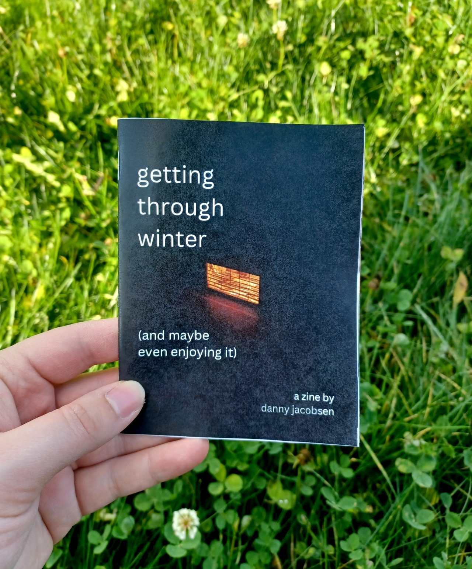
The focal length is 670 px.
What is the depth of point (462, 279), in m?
0.379
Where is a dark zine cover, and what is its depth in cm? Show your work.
Location: (241, 277)
Edges: (225, 123), (259, 439)
Apparent size = √((259 - 225)² + (439 - 123)²) = 318 px
True size ≈ 13.9 cm
Depth = focal length · true size / apparent size = 670 · 13.9 / 318 = 29.3 cm
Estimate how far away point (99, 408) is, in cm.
27.9
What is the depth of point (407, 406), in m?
0.348
